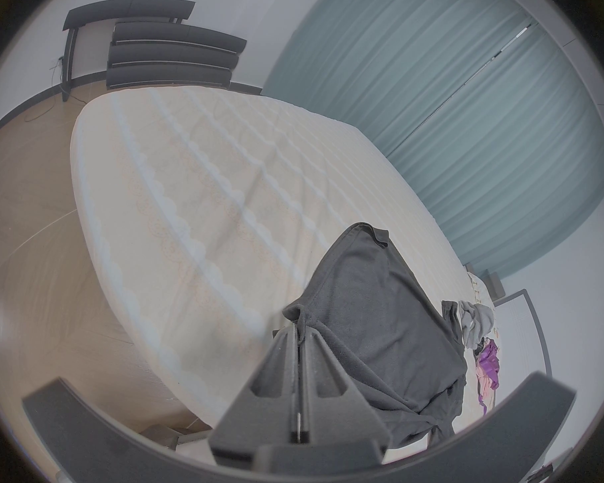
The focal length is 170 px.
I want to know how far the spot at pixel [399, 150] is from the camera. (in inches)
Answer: About 50.1 in.
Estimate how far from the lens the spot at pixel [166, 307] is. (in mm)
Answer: About 111 mm.
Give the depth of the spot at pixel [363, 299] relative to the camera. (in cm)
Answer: About 22.9 cm.
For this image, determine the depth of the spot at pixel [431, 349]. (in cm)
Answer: About 27.2 cm.
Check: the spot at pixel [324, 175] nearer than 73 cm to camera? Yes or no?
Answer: Yes.
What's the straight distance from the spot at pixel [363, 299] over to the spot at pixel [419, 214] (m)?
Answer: About 0.771 m.
